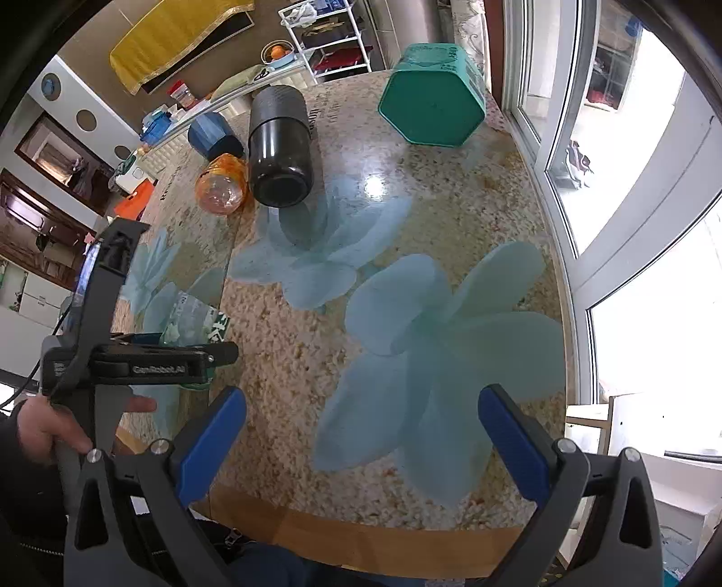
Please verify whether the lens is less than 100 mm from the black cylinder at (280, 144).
no

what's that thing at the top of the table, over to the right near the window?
it's a green hexagonal container lying on its side.

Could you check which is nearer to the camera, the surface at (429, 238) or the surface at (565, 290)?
the surface at (429, 238)

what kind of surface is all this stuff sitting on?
it's a speckled brown tabletop with big pale blue flowers on it.

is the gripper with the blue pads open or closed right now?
it's open

